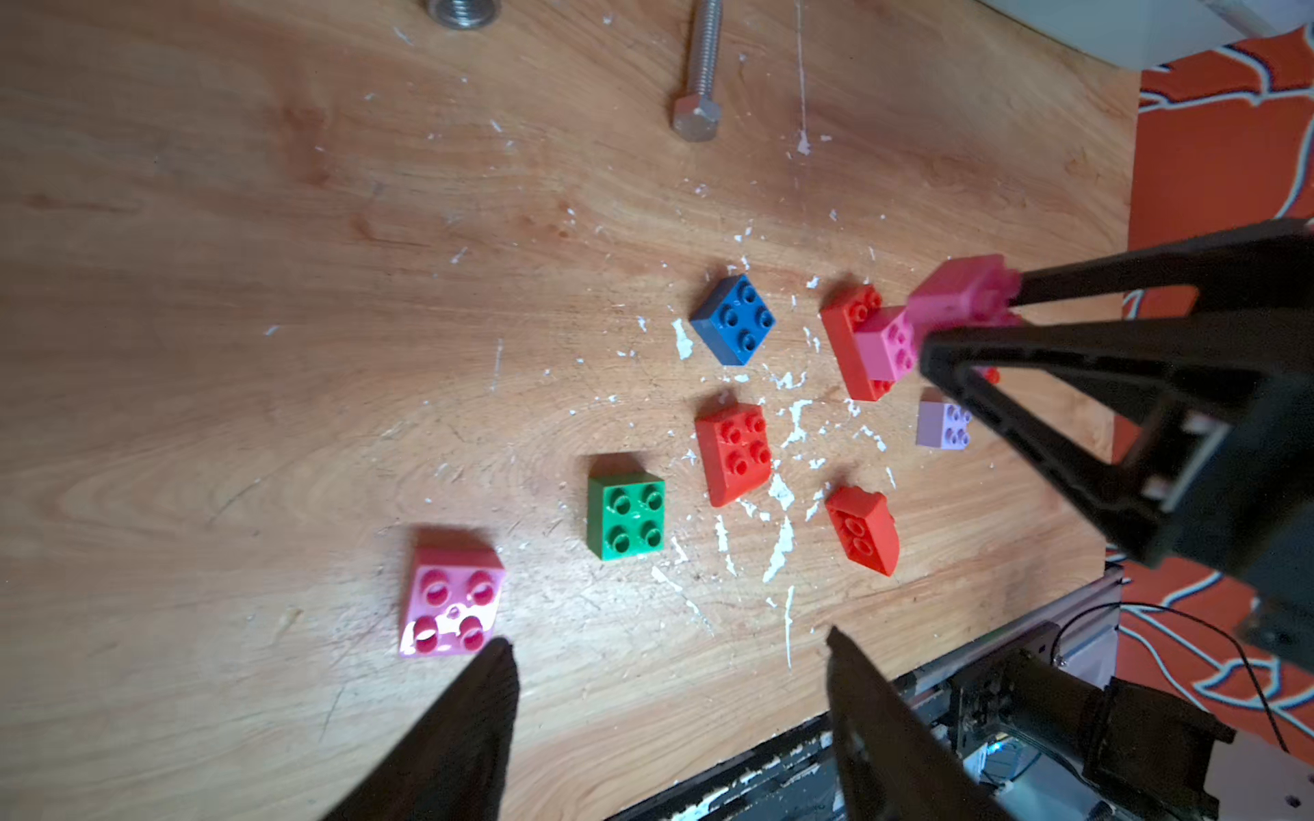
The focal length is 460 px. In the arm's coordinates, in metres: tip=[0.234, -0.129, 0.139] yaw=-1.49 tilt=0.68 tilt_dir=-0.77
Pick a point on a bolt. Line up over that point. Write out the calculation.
Bolt: pixel (700, 72)
Going straight down, the gripper lands at: (515, 511)
Error right in the picture ≈ 0.086 m
Error up in the picture ≈ 0.192 m
Picture right, in the arm's axes = (cos(yaw), sin(yaw)) = (cos(-1.49), sin(-1.49)) = (0.081, -0.997)
Picture up, in the arm's axes = (-sin(yaw), cos(yaw)) = (0.997, 0.081)
Move = error right × picture right + error up × picture up = 0.086 × (0.081, -0.997) + 0.192 × (0.997, 0.081) = (0.198, -0.070) m
Target = tip + move = (0.234, -0.129) + (0.198, -0.070) = (0.432, -0.199) m
Length of the move = √(0.198² + (-0.070)²) = 0.210 m
Already lined up (within 0.02 m)? 0.210 ≥ 0.02, so no
